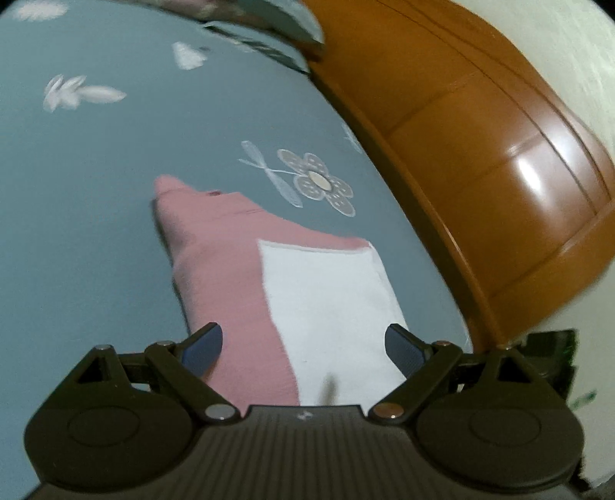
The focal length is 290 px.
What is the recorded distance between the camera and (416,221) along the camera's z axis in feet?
2.250

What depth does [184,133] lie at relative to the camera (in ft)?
1.029

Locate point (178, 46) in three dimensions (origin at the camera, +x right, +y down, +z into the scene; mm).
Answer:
(-261, -446, 432)

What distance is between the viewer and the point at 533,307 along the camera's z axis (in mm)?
495

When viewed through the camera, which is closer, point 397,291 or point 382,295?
point 382,295

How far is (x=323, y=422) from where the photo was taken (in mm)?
56

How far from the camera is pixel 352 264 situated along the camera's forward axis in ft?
1.010

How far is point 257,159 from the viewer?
0.393 meters

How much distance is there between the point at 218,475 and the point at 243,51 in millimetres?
903

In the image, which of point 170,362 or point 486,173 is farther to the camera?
point 486,173

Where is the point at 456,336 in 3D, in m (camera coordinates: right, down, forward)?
(0.331, 0.169, 0.531)

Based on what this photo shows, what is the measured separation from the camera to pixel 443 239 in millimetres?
638

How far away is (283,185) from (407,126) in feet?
1.728

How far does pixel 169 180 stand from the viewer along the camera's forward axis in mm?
233

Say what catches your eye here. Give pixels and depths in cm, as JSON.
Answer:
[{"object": "blue flowered bedsheet", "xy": [96, 192], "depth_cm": 19.6}, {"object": "curved wooden bed board", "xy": [480, 162], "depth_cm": 58.8}]

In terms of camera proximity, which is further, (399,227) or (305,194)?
(399,227)

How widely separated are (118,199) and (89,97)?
0.564ft

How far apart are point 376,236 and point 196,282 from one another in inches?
15.39
